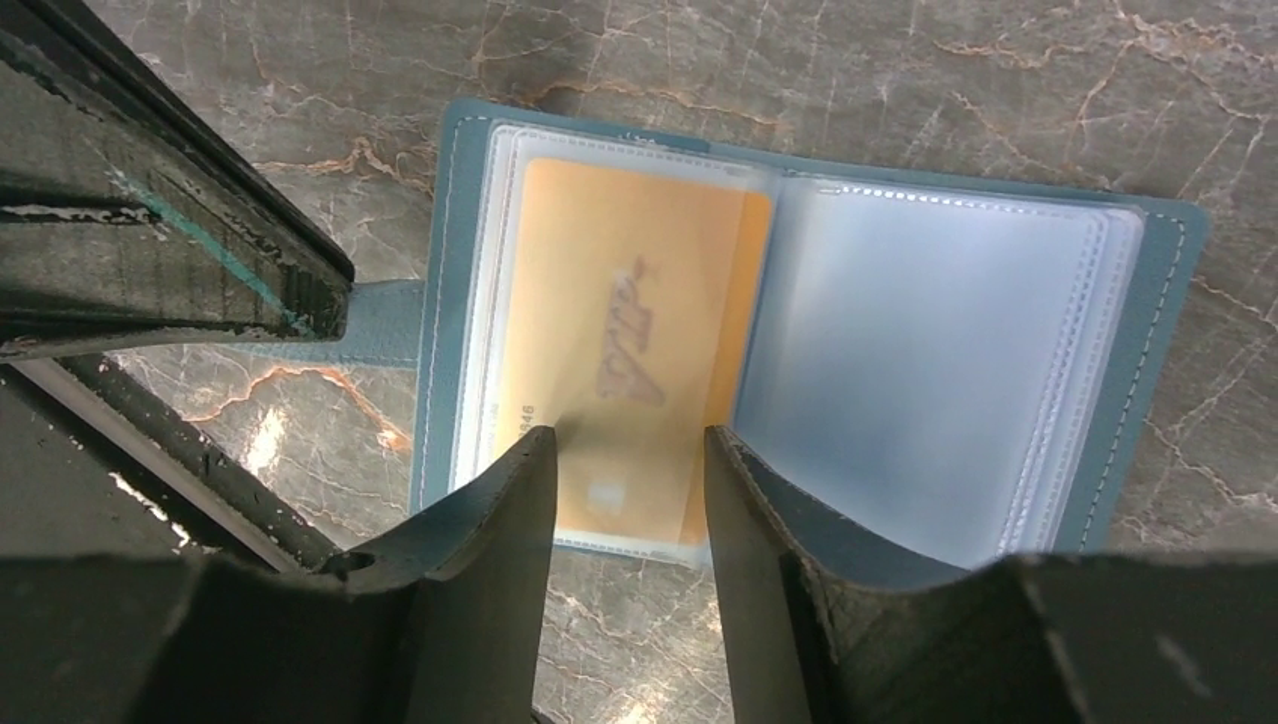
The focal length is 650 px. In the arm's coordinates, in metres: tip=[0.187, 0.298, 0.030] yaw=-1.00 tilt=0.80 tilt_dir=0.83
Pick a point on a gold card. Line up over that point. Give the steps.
Gold card: pixel (636, 242)
Where the gripper would land: (631, 438)
Error right in the image ≈ 0.002 m
Error up in the image ≈ 0.044 m
Image right, in the arm's axes = (cos(yaw), sin(yaw)) = (cos(-1.00), sin(-1.00)) = (0.540, -0.841)
Image up, in the arm's axes = (-sin(yaw), cos(yaw)) = (0.841, 0.540)
Move = error right × image right + error up × image up = 0.002 × (0.540, -0.841) + 0.044 × (0.841, 0.540) = (0.038, 0.022) m
Target = tip + move = (0.187, 0.298) + (0.038, 0.022) = (0.225, 0.320) m
Length of the move = √(0.038² + 0.022²) = 0.044 m
Lined up to begin with (within 0.02 m)? 0.044 ≥ 0.02, so no
